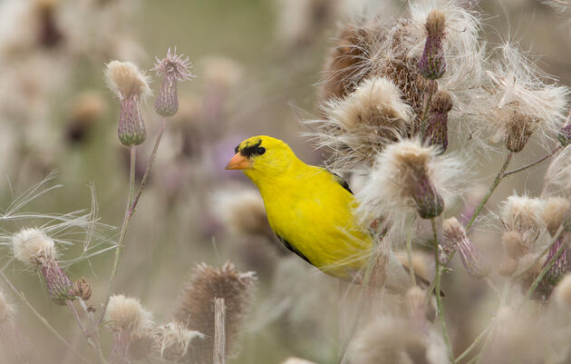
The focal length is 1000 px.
distance the thistle seed head at (x=409, y=184) to the thistle flower bud at (x=129, y=100) (cm): 11
larger object (the thistle seed head at (x=409, y=184) vs the thin green stem at (x=130, y=207)): thin green stem
object length the thistle flower bud at (x=129, y=100) (cm): 3
